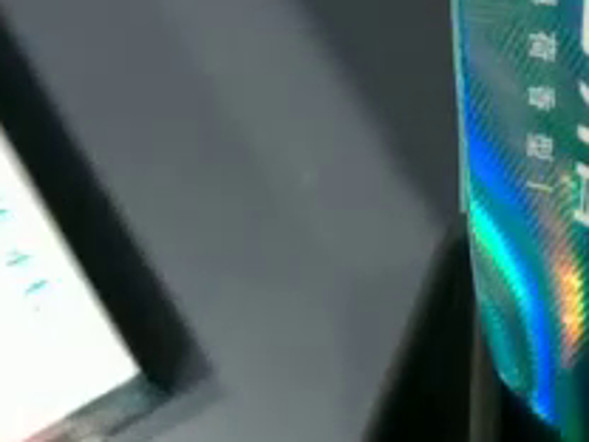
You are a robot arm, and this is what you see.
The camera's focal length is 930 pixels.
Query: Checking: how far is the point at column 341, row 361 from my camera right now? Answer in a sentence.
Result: The depth is 30.7cm.
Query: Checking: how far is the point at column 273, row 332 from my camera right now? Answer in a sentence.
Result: The depth is 30.8cm.
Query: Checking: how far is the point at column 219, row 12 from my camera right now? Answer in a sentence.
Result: The depth is 35.1cm.
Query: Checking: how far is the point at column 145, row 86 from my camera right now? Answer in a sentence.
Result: The depth is 33.4cm.
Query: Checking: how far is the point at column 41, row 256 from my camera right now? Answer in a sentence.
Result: The depth is 26.1cm.
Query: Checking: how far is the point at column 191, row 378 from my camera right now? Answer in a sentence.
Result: The depth is 30.1cm.
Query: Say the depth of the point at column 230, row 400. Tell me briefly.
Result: Looks like 30.1cm.
